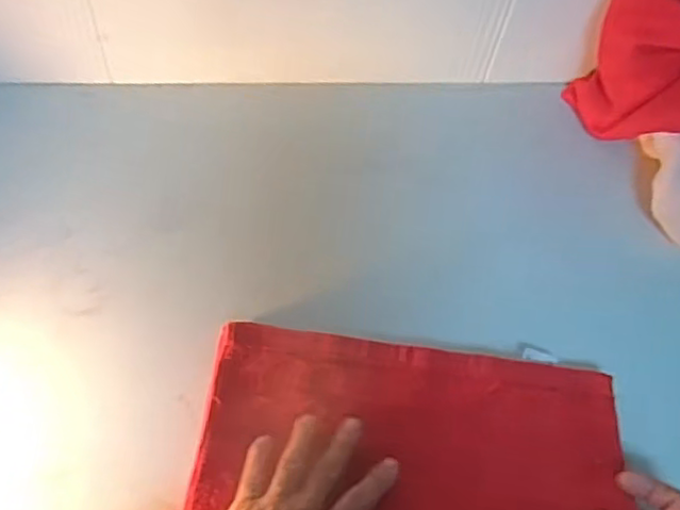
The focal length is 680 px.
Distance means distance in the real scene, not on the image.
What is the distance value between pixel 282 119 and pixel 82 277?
27.9 centimetres

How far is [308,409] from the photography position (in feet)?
1.756

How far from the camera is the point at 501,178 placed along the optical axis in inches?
29.56

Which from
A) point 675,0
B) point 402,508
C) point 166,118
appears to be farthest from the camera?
point 166,118

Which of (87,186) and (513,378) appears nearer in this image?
(513,378)

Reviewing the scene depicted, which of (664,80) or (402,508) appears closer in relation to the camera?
(402,508)

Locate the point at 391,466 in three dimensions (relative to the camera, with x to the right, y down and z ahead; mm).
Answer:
(36, 154, 491)

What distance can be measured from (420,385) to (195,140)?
0.351 metres

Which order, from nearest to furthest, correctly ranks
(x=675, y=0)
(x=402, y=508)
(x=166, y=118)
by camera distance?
(x=402, y=508) → (x=675, y=0) → (x=166, y=118)

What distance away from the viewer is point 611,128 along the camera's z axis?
0.698 metres

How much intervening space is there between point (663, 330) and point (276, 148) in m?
0.435

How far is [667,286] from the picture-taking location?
0.682 m

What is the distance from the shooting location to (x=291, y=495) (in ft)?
1.523

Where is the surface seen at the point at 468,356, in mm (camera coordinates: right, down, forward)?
(105, 84, 565)

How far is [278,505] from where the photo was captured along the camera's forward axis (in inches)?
17.95

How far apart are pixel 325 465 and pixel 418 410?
0.316ft

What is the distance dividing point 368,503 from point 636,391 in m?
0.361

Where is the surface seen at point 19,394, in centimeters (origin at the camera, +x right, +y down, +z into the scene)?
(-26.4, 11.5, 54.3)

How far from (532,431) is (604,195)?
300 mm

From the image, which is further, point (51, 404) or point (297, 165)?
point (297, 165)

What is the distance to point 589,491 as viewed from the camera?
50.6cm

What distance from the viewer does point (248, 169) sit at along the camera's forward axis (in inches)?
28.53

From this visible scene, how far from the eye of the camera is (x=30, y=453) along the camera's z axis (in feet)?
1.751
